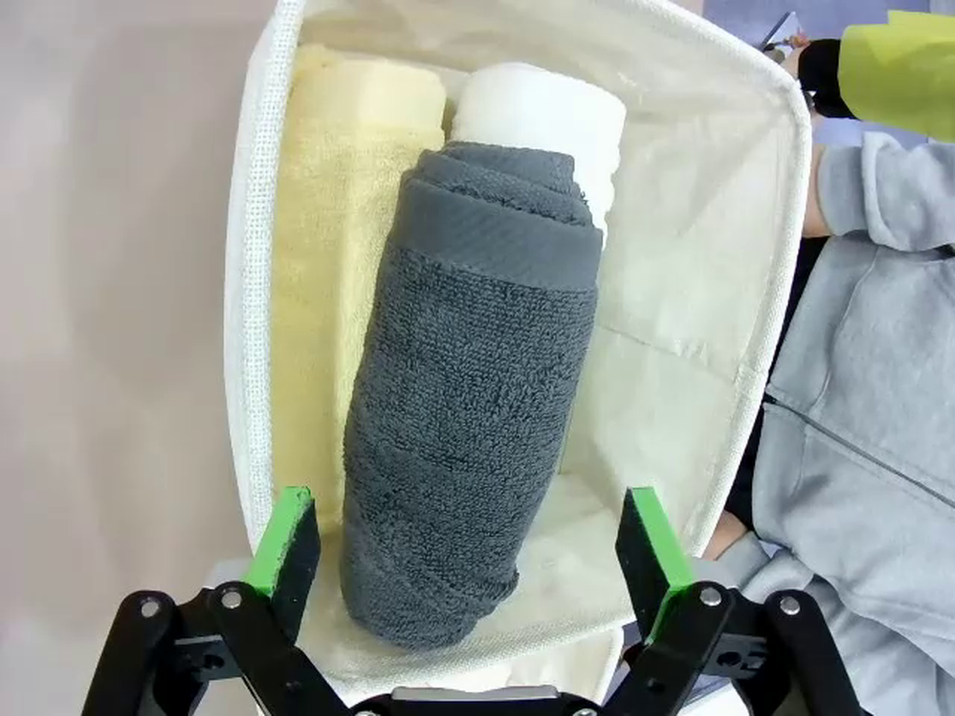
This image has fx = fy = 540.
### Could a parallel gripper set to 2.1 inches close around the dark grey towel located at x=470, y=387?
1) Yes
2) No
2

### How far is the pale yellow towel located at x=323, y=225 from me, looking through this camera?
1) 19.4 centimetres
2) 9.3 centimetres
1

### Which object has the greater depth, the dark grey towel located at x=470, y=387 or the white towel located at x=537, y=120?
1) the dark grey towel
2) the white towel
2

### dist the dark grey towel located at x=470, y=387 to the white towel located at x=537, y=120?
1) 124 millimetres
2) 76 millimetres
1

